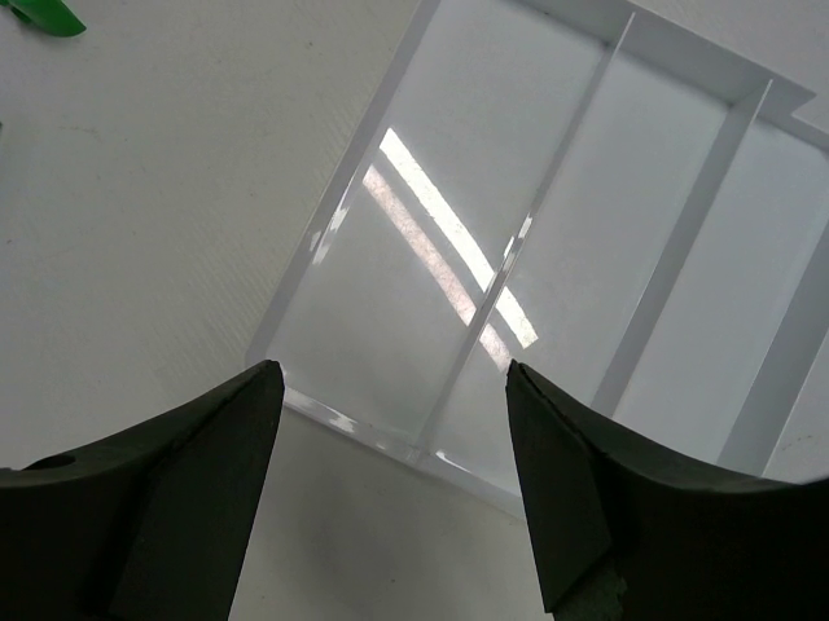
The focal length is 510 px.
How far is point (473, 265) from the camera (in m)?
0.290
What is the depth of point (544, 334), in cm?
28.9
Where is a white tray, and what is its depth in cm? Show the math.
Pixel: (577, 190)
Opposite edges: (494, 502), (714, 45)
Apparent size = √((714 - 494)² + (502 - 45)²) = 507 px
Actual size ≈ 27.4 cm
Distance = focal length × actual size / apparent size = 510 × 27.4 / 507 = 27.6 cm
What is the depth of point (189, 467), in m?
0.089
